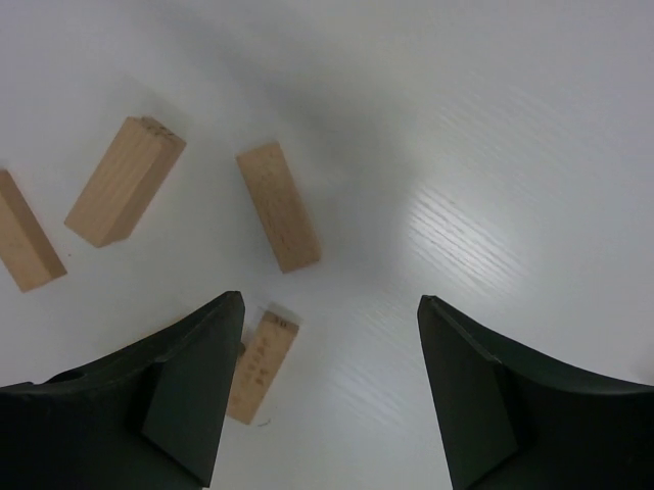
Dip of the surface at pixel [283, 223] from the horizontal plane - 1 deg
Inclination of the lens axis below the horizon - 77 deg
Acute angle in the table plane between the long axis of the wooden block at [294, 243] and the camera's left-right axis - 69 deg
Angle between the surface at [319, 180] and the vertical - 90 deg
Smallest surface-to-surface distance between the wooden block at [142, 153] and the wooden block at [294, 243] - 1.3 inches
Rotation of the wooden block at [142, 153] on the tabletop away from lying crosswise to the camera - 52 deg
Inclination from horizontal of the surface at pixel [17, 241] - 1 deg
